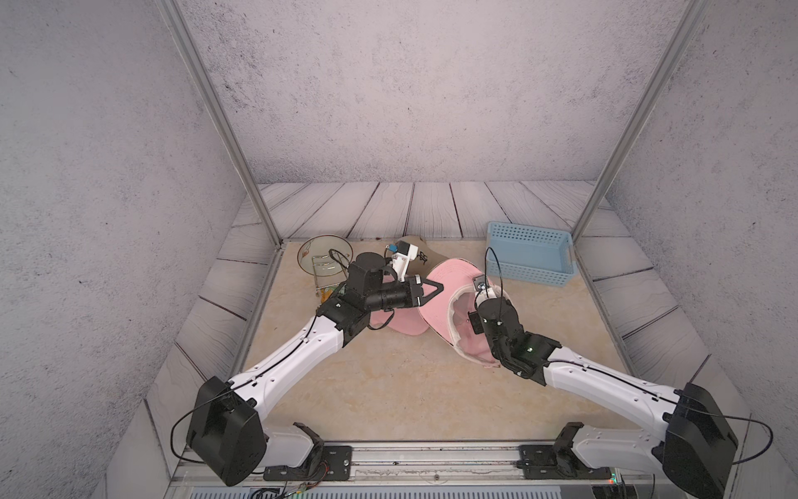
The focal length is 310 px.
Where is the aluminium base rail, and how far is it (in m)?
(335, 470), 0.732 m
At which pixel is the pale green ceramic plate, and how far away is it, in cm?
(314, 256), 100.6 cm
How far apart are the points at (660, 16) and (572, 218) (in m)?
0.619
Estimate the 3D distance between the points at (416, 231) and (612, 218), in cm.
67.7
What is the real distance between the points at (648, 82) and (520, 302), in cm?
70.2
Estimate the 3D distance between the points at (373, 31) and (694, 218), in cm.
88.5
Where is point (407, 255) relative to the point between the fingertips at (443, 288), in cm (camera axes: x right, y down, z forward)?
-8.2, -7.5, -3.2
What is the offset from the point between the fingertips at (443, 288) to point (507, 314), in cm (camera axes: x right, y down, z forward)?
10.4, 3.6, -13.0
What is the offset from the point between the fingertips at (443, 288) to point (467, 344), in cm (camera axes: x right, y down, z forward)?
6.7, 14.7, 7.3
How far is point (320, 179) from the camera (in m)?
1.070
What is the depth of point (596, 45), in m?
0.782
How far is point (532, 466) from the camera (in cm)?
73.5
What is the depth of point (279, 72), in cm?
82.5
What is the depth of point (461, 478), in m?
0.734
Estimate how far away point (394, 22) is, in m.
0.746
